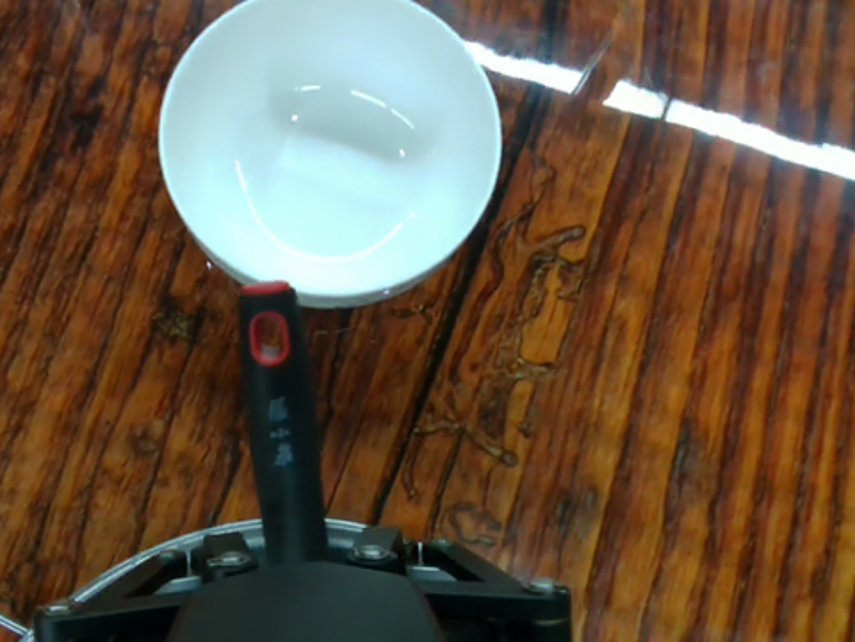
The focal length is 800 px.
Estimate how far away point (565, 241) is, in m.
0.43
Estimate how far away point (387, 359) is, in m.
0.42
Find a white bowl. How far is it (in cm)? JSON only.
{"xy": [332, 118], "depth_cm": 42.9}
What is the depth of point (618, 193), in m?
0.44
